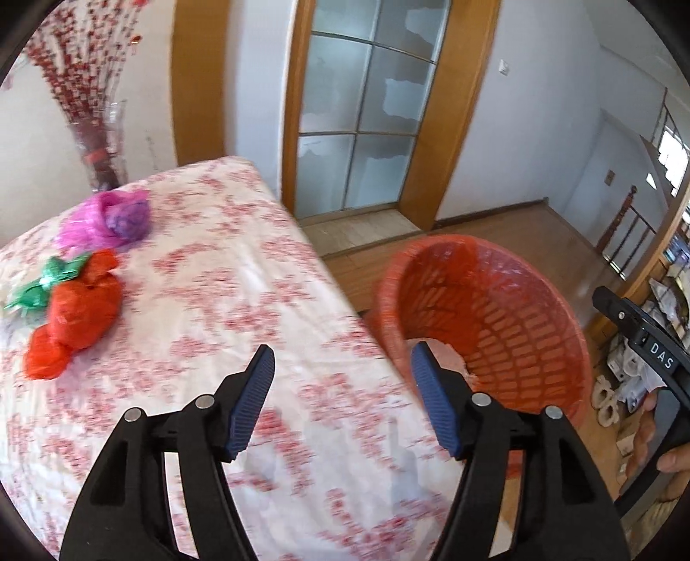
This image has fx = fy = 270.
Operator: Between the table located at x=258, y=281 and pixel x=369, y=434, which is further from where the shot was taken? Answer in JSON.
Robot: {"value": "table located at x=258, y=281"}
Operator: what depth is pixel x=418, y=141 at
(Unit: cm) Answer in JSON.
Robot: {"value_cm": 143.9}
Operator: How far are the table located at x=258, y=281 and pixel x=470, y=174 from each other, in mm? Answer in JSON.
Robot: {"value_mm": 1757}
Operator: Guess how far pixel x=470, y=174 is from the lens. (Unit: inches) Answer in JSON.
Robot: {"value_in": 60.5}
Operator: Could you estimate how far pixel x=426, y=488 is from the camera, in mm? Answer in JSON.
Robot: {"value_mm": 119}
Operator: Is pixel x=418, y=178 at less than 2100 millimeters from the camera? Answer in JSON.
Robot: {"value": true}
